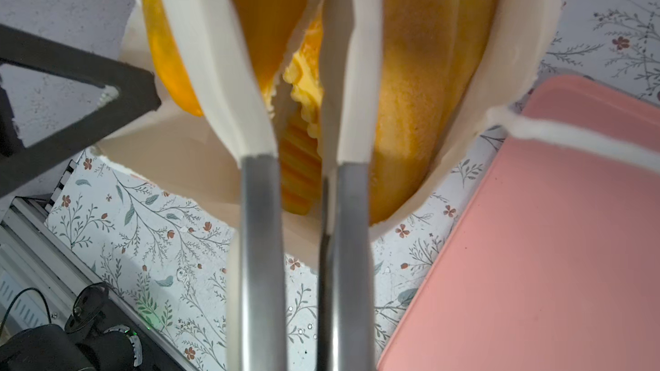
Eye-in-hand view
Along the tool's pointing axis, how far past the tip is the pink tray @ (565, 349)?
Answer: 129 millimeters
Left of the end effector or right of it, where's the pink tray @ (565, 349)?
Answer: Right
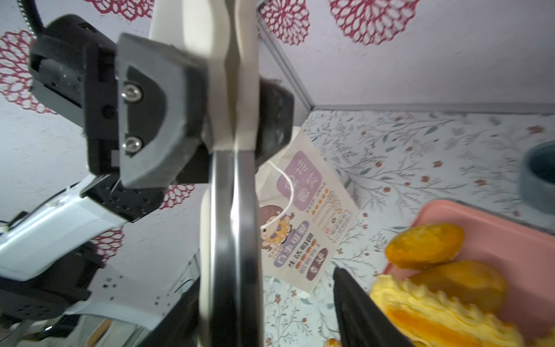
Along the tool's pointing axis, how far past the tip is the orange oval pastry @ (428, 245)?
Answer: 155 millimeters
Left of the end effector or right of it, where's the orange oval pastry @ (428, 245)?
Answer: Right
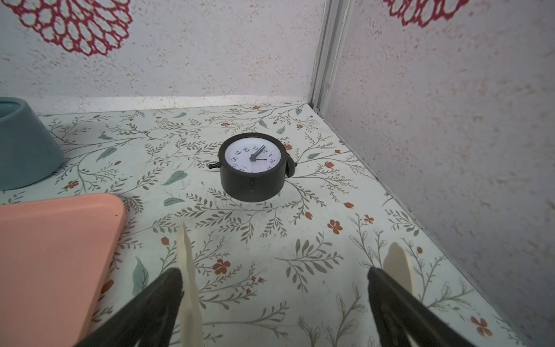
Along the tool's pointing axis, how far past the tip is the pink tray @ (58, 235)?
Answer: 80 millimeters
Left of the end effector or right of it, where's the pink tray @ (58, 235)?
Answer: Left
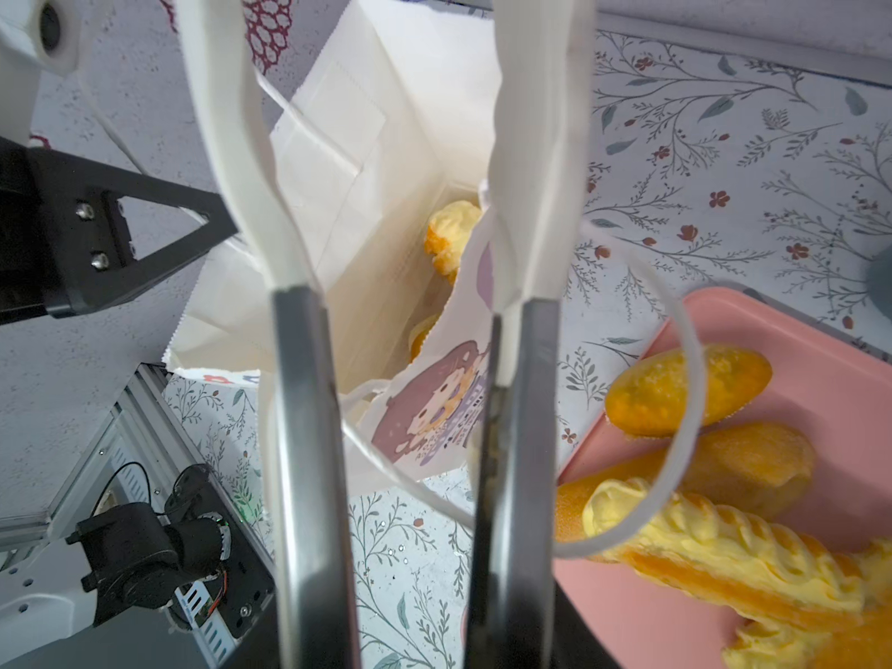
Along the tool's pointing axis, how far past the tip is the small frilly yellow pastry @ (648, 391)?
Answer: 175 millimeters
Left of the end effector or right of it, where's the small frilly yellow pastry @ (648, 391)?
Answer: Right
